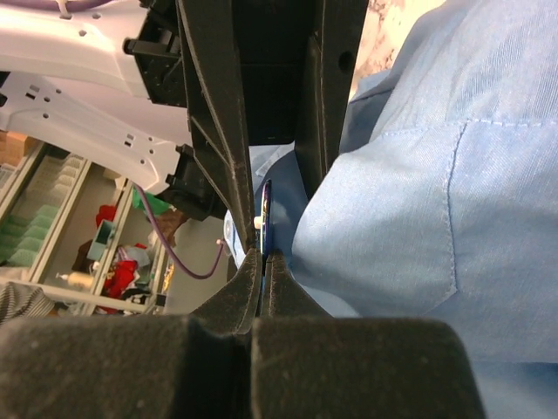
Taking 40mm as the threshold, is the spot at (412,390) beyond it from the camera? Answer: no
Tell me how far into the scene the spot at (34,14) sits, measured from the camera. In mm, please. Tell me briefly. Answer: The estimated depth of the spot at (34,14) from the camera is 264mm.
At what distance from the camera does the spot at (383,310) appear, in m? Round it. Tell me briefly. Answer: The spot at (383,310) is at a depth of 0.14m.
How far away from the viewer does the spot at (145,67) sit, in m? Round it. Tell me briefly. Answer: The spot at (145,67) lies at roughly 0.26m from the camera.
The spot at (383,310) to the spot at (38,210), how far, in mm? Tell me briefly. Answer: The actual distance between the spot at (383,310) and the spot at (38,210) is close to 2549mm.
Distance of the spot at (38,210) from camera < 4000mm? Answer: yes
